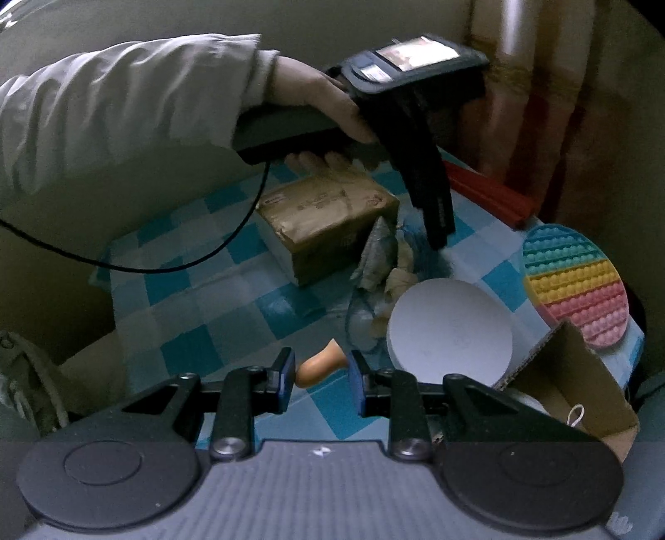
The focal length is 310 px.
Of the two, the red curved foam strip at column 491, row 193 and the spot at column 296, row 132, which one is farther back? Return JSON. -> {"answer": "red curved foam strip at column 491, row 193"}
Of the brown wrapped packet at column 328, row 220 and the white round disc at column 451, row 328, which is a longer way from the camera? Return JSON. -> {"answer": "brown wrapped packet"}
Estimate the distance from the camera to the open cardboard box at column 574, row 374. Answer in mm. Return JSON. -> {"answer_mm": 200}
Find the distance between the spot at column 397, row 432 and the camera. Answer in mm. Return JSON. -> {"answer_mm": 67}
